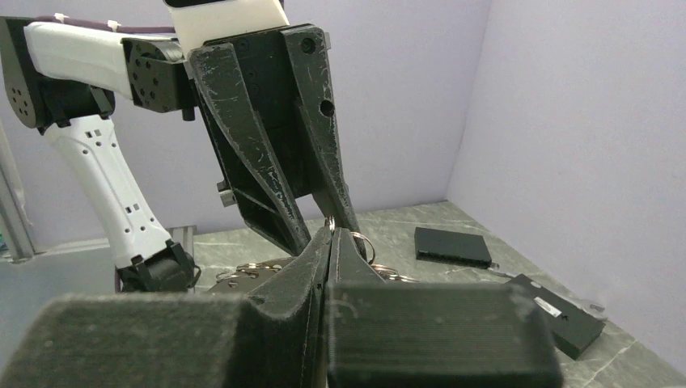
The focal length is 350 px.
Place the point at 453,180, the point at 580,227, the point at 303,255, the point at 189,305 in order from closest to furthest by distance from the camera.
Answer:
the point at 189,305
the point at 303,255
the point at 580,227
the point at 453,180

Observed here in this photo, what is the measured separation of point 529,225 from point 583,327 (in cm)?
26.2

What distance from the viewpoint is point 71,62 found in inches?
13.94

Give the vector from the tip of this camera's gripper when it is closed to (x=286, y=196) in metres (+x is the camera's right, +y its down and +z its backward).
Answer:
(-0.025, -0.017, -0.021)

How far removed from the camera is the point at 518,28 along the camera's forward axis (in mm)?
783

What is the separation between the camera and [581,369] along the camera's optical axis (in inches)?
21.41

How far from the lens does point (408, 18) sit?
2.542 ft

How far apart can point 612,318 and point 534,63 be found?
53.2cm

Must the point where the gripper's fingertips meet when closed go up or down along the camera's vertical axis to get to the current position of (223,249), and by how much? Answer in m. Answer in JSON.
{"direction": "down", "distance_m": 0.102}

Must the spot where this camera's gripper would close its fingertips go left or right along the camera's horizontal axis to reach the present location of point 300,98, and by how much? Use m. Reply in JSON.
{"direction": "left", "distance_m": 0.019}

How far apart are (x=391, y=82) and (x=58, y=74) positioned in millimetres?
630

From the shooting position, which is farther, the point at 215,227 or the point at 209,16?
the point at 215,227

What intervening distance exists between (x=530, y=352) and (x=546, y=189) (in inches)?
32.78

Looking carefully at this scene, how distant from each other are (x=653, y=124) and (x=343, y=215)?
2.118ft

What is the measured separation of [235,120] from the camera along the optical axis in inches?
6.66

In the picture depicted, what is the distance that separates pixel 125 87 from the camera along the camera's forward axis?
0.312 metres

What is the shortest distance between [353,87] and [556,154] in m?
0.458

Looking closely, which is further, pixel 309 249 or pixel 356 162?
pixel 356 162

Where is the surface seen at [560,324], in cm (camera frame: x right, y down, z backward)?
(35.9, 22.5, -59.2)

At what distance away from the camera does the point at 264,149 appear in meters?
0.172

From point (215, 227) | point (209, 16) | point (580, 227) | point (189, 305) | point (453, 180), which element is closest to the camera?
point (189, 305)

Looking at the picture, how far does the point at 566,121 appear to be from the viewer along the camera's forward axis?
699 mm

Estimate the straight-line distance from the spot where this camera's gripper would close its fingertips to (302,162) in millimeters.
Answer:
71

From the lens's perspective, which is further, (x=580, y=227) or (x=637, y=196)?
(x=580, y=227)

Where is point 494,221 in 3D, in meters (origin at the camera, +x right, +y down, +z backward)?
(0.372, 0.073, -0.897)

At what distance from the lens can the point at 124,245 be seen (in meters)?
0.446

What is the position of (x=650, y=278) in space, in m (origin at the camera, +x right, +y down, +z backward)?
(0.510, 0.146, -0.588)
